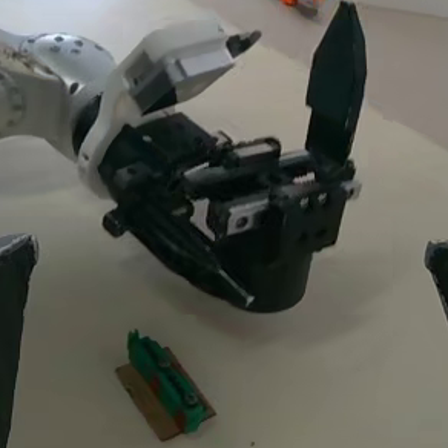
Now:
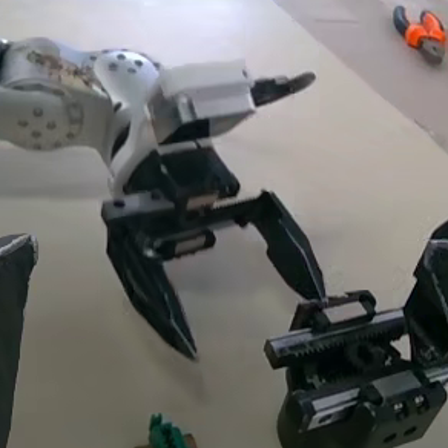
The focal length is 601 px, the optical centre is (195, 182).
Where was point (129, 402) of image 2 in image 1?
[102, 330]
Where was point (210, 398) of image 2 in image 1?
[178, 312]
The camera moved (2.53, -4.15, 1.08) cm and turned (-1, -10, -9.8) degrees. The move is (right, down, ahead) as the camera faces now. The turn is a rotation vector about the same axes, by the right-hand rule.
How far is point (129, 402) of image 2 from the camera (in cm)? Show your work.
Match in image 1: (102, 330)
Lens distortion: small
With the camera's turn undone = (102, 330) rotated by (1, 10, 9.8) degrees = (185, 308)
Shift in y = 308 − 402 = -94 px
Pixels from centre = 308 − 182 = 126 px
Depth = (focal length × move down − pixels from centre × move ahead) / shift = (601 × (-4.15) − 126 × 1.08) / (-94) = (-2494.15 − 136.08) / (-94) = -2630.23 / (-94) = 28.0 cm
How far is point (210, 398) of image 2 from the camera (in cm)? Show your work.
Match in image 1: (178, 312)
Lens distortion: small
With the camera's turn undone = (178, 312) rotated by (1, 10, 9.8) degrees = (262, 306)
Shift in y = 306 − 398 = -92 px
Pixels from centre = 306 − 182 = 124 px
Depth = (focal length × move down − pixels from centre × move ahead) / shift = (601 × (-4.15) − 124 × 1.08) / (-92) = (-2494.15 − 133.92) / (-92) = -2628.07 / (-92) = 28.6 cm
